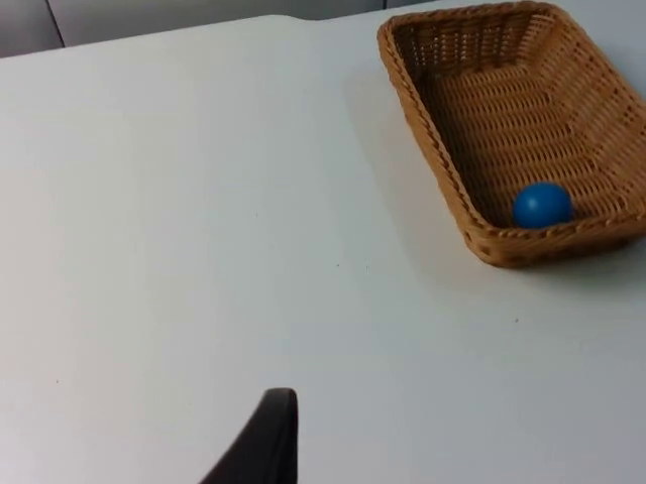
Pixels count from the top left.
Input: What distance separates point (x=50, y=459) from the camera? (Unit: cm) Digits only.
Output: 39.8
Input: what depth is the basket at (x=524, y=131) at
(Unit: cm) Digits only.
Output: 58.8
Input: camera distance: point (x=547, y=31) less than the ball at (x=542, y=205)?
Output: No.
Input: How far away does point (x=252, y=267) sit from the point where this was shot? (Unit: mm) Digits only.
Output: 497
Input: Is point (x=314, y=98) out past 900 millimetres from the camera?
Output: No.
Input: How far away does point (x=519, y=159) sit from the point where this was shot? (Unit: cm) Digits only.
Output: 56.4
